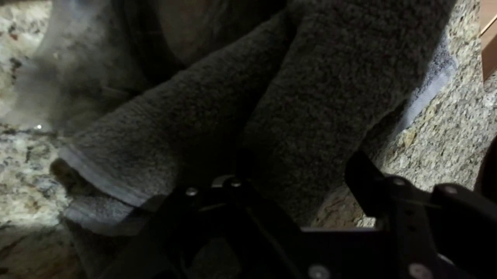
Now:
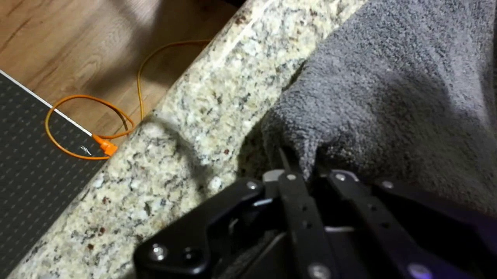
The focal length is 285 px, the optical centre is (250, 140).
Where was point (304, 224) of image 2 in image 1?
on the gripper
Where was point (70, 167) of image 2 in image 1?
out of view
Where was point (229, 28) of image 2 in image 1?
out of view
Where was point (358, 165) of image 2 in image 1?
on the gripper
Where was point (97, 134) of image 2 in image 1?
out of view
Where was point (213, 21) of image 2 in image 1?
out of view
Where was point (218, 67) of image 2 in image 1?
out of view
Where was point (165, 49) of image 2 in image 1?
out of view
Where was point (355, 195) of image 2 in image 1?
on the gripper
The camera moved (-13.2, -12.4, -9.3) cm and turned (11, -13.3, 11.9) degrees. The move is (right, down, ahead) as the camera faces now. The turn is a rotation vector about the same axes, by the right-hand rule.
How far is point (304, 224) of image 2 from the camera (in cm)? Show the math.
In image 1: it moves with the camera, so can't triangulate
Depth ≈ 9.0 cm
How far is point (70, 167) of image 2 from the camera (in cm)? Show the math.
In image 1: out of view, so can't triangulate
Depth ≈ 92.8 cm
